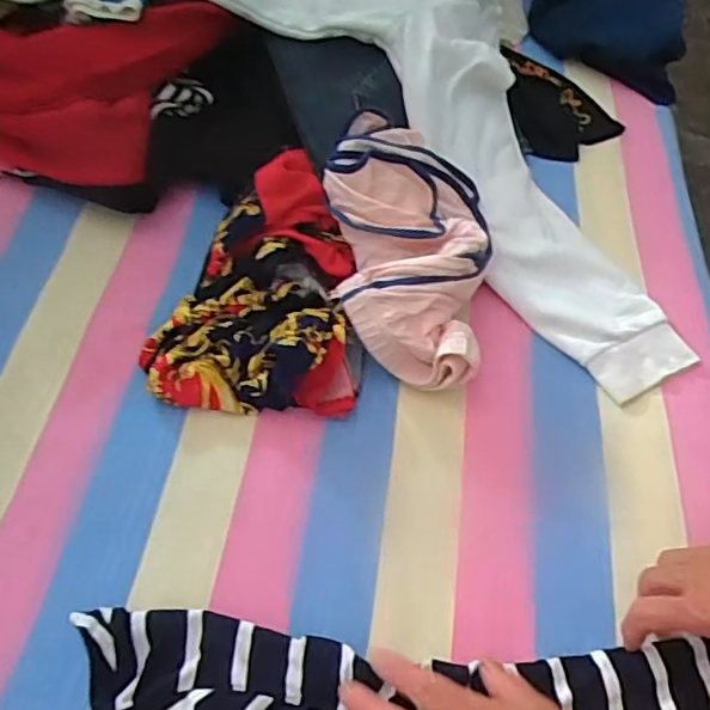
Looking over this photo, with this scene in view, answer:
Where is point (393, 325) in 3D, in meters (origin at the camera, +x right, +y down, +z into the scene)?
(0.030, -0.023, 0.525)

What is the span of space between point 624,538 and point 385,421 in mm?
200

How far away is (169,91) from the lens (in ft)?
2.129

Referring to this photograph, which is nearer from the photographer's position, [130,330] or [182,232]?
[130,330]

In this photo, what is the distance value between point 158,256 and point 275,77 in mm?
202

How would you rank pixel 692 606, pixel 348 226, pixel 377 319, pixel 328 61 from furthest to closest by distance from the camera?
pixel 328 61, pixel 348 226, pixel 377 319, pixel 692 606

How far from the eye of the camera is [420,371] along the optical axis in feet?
1.801

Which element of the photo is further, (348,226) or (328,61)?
(328,61)

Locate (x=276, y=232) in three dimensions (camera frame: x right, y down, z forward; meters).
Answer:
(-0.070, -0.110, 0.600)

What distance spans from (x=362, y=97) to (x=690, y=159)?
112.0cm

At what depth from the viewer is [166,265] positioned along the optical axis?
2.074 feet

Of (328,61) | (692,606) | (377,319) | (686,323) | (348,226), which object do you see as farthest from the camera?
(686,323)

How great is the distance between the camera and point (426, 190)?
0.606 m

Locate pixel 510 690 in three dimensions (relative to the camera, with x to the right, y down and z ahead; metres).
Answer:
(0.090, 0.193, 0.385)

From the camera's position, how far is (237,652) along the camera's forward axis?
423 millimetres

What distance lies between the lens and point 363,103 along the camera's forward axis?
625 mm

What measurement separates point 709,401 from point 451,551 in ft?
0.851

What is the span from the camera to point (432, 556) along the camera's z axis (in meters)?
0.522

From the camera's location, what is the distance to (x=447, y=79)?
64.1 cm

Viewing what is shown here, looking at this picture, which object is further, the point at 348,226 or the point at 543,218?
the point at 543,218

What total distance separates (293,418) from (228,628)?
16.5 centimetres

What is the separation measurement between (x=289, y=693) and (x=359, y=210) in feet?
1.203

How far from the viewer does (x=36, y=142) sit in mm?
611
